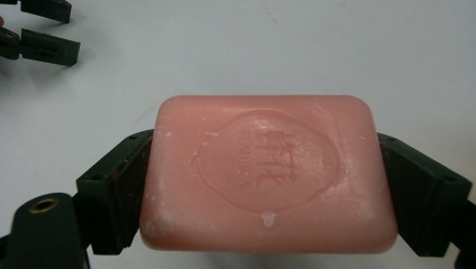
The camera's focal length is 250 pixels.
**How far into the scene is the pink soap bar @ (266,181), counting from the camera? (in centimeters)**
around 7.2 cm

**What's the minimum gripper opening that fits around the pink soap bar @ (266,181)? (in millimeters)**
around 48 mm

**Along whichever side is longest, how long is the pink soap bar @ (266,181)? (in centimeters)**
around 7.3 cm

